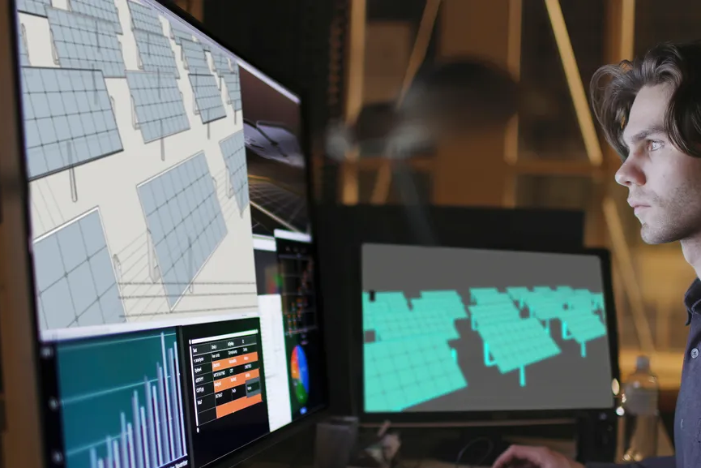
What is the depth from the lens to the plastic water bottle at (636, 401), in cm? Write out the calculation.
Opposite edges: (643, 355), (636, 460)
Physical span across the view ≈ 24.0 cm
Span in the image = sqrt((643 - 636)^2 + (460 - 355)^2) = 105 px
Focal length ≈ 620 px
Depth = focal length * physical span / span in the image = 620 * 24.0 / 105 = 141.7 cm
